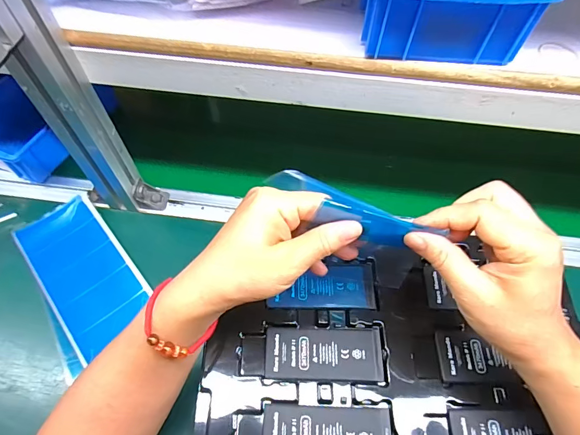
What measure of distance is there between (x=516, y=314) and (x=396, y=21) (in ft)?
0.731

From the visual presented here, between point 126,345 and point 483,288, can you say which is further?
point 126,345

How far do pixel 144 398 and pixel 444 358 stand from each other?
0.812ft

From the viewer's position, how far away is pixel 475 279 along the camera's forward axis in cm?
24.2

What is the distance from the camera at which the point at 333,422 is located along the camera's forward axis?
296 mm

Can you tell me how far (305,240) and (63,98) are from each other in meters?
0.269

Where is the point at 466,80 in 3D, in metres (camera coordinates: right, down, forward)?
(0.149, -0.116, 0.325)

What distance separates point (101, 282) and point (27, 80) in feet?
0.775

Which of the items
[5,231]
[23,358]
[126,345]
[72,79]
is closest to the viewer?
[126,345]

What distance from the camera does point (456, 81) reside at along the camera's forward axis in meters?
0.327

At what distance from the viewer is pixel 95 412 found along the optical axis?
272mm

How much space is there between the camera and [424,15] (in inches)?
11.22

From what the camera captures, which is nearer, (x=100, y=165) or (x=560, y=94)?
(x=560, y=94)

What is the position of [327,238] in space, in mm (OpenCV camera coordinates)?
(25, 14, 253)

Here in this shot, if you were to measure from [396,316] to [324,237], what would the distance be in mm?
135

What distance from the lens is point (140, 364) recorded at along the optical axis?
0.273 m

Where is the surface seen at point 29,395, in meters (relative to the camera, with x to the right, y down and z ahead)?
(-0.278, 0.190, 0.391)

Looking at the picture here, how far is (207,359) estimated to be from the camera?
0.353m

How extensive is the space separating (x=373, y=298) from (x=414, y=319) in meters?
0.040

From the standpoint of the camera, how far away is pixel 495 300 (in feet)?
0.774

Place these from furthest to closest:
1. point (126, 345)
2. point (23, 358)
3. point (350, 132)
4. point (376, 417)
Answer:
point (350, 132), point (23, 358), point (376, 417), point (126, 345)

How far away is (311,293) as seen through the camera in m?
0.350

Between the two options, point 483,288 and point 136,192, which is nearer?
point 483,288
